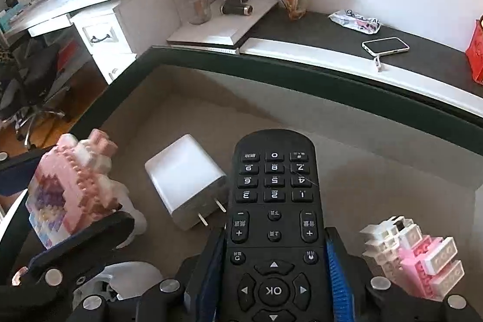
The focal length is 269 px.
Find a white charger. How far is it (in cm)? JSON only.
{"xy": [185, 181], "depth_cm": 14.5}
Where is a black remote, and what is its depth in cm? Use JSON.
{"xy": [274, 261], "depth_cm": 9.7}
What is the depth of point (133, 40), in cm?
72.2
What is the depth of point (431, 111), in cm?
13.1
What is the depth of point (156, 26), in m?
0.783
